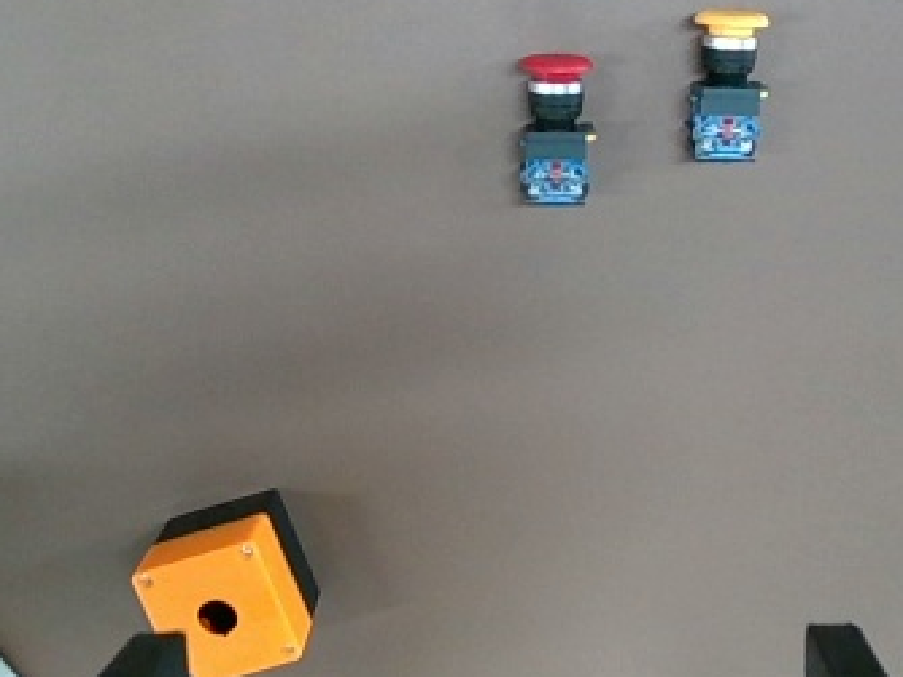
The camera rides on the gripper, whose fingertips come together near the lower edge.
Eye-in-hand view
- Which horizontal and vertical shift centers the end effector on the red-capped button? A rough figure will do. Answer in a sentence.
- For a straight-on approach to the red-capped button, shift the end effector 0 cm right and 12 cm up.
- Forward gap along the tool axis between gripper tips and the red-capped button? A rough figure will do. Answer in a sentence.
- Along where the gripper points, the separation between its tips and the red-capped button is 39 cm.
